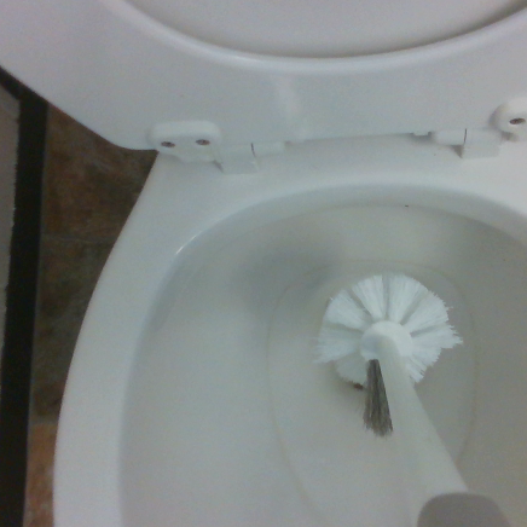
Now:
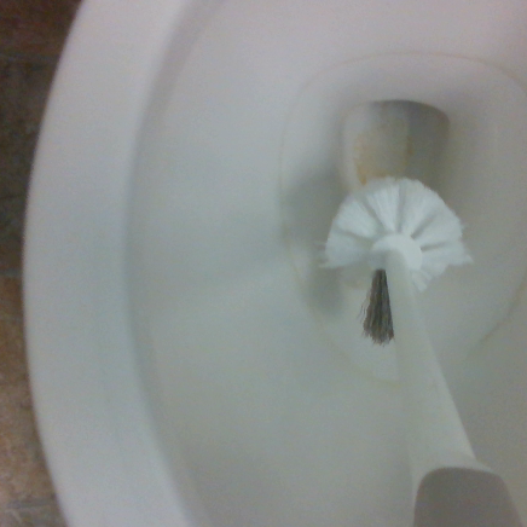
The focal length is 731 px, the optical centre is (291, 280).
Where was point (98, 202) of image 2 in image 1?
[108, 427]
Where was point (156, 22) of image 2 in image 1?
[145, 306]
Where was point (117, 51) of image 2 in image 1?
[120, 326]
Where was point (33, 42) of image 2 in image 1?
[100, 231]
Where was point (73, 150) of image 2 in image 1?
[91, 393]
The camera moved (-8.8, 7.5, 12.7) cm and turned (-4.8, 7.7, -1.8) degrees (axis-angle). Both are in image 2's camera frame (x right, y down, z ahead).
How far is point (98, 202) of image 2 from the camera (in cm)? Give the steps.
In image 1: (108, 427)
Lens distortion: small
Corrected for the turn = (108, 427) rotated by (4.8, -7.7, 1.8) degrees = (-1, 362)
Parallax in y = 362 - 202 = 160 px
Pixels from centre = 362 - 280 = 82 px
Depth = (focal length × move down - pixels from centre × move ahead) / parallax = (731 × 7.5 - 82 × 12.7) / 160 = (5482.5 - 1041.4) / 160 = 4441.1 / 160 = 27.8 cm
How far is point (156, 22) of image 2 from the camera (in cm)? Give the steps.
In image 1: (145, 306)
Lens distortion: small
Corrected for the turn = (145, 306) rotated by (4.8, -7.7, 1.8) degrees = (39, 238)
Parallax in y = 238 - 22 = 216 px
Pixels from centre = 238 - 280 = -42 px
Depth = (focal length × move down - pixels from centre × move ahead) / parallax = (731 × 7.5 - (-42) × 12.7) / 216 = (5482.5 - (-533.4)) / 216 = 6015.9 / 216 = 27.9 cm
